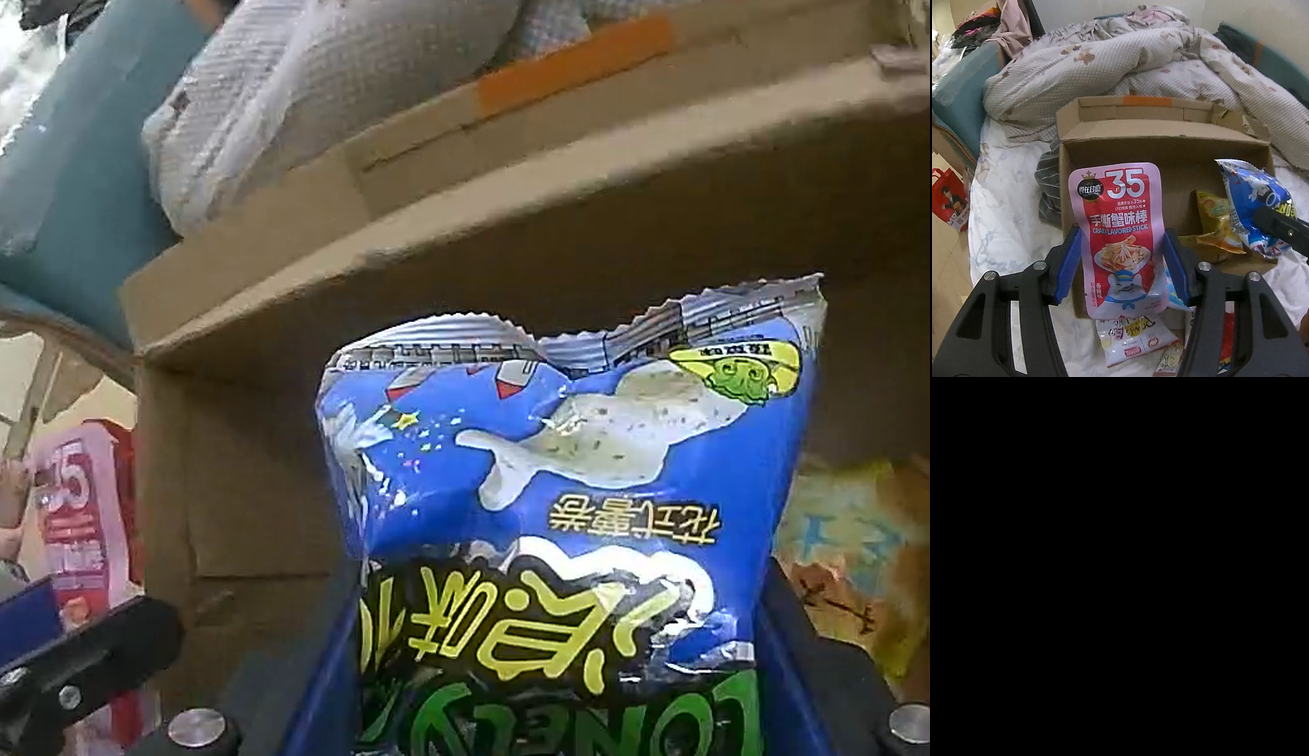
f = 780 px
Operator: Estimate how far from the lens the surface at x=408, y=285 is. Answer in centimeters. Leave out the unit.
Robot: 22.1
Operator: how far away is the blue chip bag near x=573, y=548 from the camera in this shot
Answer in centimeters. Leave out the unit.
Robot: 10.0
Operator: Looking at this photo, what's the depth of the surface at x=380, y=473, in centimeters? Leave out the unit.
Robot: 11.4
